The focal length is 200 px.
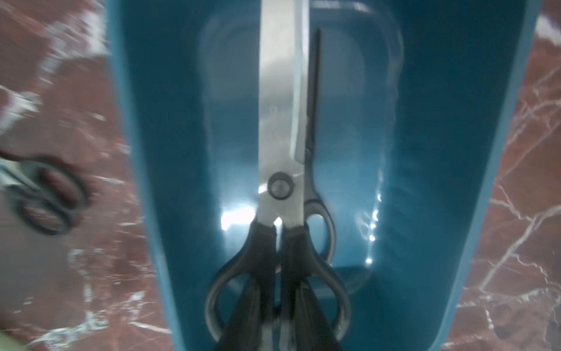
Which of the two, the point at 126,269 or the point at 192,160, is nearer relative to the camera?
the point at 192,160

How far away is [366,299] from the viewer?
16.9cm

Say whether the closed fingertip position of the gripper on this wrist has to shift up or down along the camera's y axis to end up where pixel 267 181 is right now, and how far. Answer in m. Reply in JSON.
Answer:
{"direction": "up", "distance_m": 0.048}

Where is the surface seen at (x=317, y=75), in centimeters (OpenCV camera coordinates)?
(3.0, -6.4, 13.9)

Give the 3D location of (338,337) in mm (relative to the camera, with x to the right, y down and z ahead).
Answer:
(29, 71, 91)

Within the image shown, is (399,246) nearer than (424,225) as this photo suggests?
No

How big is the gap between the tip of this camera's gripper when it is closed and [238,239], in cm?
8.3

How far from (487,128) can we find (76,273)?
1.015 ft

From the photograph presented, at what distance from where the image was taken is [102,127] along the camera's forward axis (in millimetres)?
145

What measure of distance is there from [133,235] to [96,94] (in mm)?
107

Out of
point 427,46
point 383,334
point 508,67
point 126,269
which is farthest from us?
point 126,269

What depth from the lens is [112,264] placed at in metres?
0.18

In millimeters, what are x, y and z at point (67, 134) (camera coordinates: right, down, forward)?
(-154, -26, 146)

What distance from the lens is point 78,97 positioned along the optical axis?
13.9 centimetres

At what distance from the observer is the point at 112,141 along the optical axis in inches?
5.83

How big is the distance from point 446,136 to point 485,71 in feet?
0.10

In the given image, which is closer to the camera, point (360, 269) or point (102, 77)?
point (102, 77)

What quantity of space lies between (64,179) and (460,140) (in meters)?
0.27

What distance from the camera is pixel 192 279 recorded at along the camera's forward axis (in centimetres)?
12.4

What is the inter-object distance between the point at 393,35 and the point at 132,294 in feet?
0.97

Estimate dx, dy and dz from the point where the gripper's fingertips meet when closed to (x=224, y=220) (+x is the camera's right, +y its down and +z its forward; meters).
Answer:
(-0.044, -0.014, 0.069)

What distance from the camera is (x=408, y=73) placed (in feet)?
0.44

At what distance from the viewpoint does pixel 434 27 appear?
0.11 metres

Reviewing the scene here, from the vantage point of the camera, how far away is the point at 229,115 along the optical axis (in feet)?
0.47

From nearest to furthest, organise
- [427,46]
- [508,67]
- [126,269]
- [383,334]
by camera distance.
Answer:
[508,67] < [427,46] < [383,334] < [126,269]

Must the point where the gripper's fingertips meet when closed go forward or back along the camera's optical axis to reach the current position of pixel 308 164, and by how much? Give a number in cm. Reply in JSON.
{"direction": "forward", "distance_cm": 6.0}
